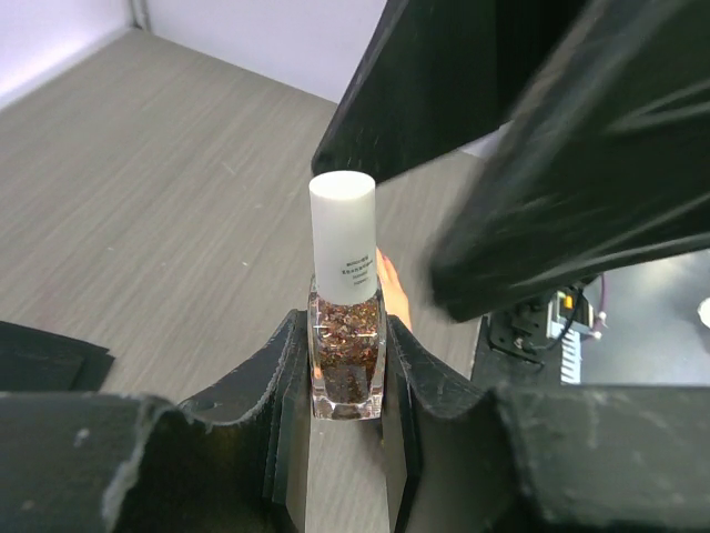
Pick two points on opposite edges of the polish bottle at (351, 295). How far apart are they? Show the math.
Real span ≈ 1.9 cm
Edges: (310, 295), (382, 295)
Span in the image = 382 - 310 = 72 px
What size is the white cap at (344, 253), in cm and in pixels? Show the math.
Real span ≈ 3.3 cm
Edges: (341, 171), (346, 304)
Span in the image = sqrt((346 - 341)^2 + (304 - 171)^2) = 133 px
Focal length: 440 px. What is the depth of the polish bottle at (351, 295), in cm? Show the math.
Distance = focal length * real span / span in the image = 440 * 1.9 / 72 = 11.6 cm
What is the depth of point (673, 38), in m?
0.06
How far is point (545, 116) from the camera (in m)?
0.06
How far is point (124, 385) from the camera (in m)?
0.41
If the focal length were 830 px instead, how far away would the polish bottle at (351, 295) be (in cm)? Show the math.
Distance = focal length * real span / span in the image = 830 * 1.9 / 72 = 21.9 cm
